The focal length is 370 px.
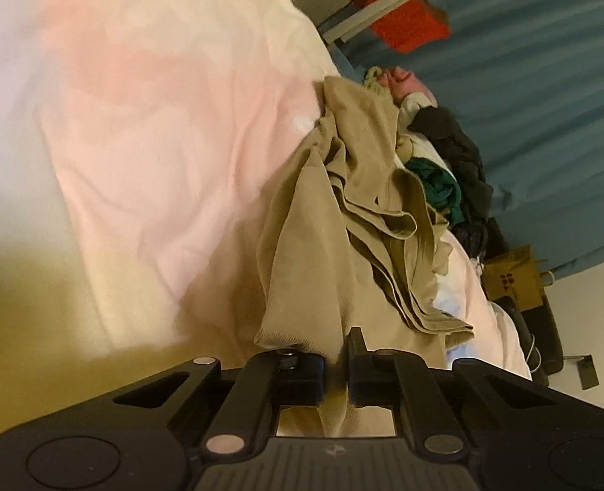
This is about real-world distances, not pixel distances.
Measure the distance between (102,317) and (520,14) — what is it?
1587 millimetres

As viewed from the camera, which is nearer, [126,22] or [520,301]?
[126,22]

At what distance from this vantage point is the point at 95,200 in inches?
6.13

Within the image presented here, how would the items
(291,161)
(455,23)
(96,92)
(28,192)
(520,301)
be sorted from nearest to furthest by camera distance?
(28,192) → (96,92) → (291,161) → (455,23) → (520,301)

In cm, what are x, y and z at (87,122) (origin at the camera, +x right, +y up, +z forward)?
(-11.2, 6.3, 16.3)

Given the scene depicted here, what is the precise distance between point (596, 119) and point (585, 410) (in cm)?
174.4

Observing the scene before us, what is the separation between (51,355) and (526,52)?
161.0 centimetres

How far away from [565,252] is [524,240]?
0.295 meters

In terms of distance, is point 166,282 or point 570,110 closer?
point 166,282

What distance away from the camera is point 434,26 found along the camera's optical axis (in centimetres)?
90.9

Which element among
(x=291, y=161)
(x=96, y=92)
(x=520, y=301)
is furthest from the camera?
(x=520, y=301)

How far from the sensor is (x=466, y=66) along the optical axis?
124.8 centimetres

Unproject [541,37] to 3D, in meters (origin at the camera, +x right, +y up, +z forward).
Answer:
(0.908, 0.824, 1.067)

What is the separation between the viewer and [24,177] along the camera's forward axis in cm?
12.9

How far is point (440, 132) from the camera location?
110.1 cm

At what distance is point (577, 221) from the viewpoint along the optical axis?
1517mm

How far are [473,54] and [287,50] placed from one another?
1.200 metres

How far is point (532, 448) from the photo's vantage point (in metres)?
0.050

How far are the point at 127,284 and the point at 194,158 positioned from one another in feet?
0.303

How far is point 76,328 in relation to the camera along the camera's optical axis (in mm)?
131

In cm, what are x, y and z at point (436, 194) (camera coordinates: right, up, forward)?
(44.8, 17.2, 118.7)

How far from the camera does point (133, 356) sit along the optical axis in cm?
14.8

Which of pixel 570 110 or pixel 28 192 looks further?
pixel 570 110
